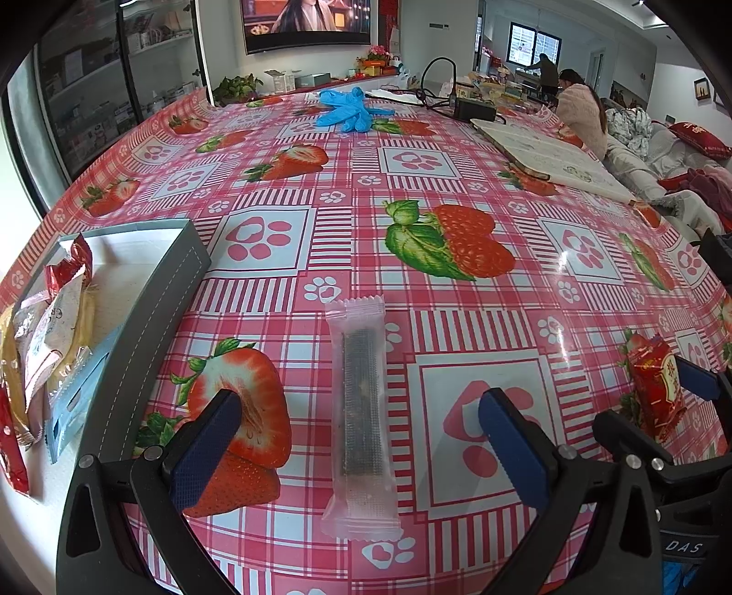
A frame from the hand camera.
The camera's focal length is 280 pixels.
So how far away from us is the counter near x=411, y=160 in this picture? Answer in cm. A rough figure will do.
roughly 24 cm
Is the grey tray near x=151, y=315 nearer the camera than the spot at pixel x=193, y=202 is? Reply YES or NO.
YES
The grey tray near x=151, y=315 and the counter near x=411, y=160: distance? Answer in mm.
roughly 252 mm
